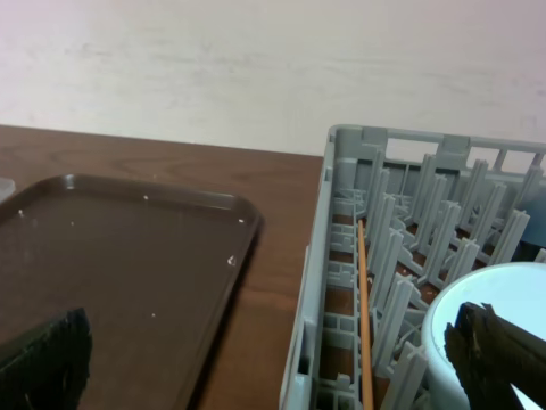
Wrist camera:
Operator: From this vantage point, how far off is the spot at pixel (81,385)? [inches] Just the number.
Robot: 3.6
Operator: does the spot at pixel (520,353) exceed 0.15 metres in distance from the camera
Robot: No
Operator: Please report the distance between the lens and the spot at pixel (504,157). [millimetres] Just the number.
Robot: 439
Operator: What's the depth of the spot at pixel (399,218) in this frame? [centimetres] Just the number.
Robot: 45.2
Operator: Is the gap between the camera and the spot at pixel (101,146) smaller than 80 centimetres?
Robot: Yes
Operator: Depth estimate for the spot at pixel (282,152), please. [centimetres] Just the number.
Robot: 62.8
